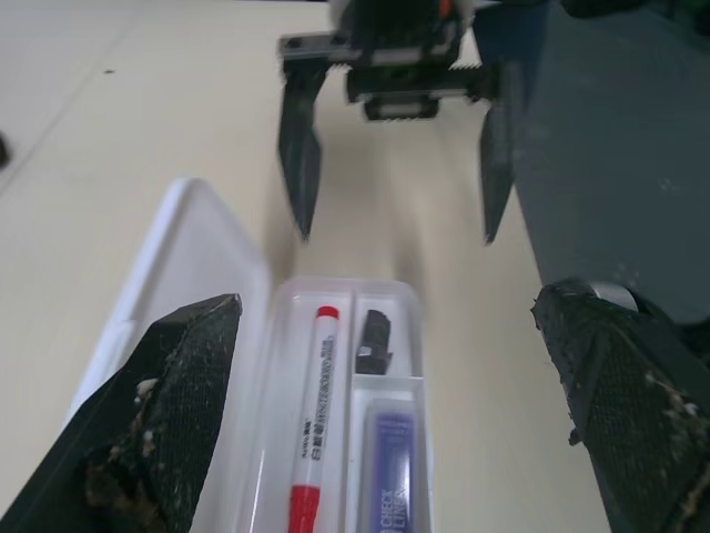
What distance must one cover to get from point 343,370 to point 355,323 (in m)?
0.028

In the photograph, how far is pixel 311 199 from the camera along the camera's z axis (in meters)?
0.209

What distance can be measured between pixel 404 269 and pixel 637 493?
204mm

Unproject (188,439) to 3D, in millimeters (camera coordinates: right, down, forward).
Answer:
(-27, 27, 69)

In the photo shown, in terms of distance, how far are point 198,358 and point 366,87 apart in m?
0.153

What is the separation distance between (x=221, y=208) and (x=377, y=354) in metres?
0.109

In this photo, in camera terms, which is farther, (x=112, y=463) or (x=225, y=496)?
(x=225, y=496)

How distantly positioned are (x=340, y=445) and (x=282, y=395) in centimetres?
3.8

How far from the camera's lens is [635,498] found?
0.221ft

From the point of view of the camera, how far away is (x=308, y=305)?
251 mm

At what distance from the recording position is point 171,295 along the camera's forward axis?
16.8 cm

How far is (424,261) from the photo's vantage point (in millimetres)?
272

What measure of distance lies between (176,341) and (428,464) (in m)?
0.169

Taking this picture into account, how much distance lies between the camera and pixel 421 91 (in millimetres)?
189

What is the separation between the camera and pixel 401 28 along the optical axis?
16.5 cm

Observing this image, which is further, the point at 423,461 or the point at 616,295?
the point at 616,295

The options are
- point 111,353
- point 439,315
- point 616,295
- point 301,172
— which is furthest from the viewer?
point 616,295

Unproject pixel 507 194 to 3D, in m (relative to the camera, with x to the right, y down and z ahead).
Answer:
(0.059, -0.029, 0.170)

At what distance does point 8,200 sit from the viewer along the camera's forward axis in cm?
29.4

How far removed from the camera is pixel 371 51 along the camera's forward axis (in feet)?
0.560

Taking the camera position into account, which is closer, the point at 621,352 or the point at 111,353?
the point at 621,352

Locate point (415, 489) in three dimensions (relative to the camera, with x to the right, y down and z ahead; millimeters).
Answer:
(27, 100, 197)

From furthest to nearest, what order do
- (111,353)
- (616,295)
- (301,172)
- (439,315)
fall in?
(616,295) → (439,315) → (301,172) → (111,353)
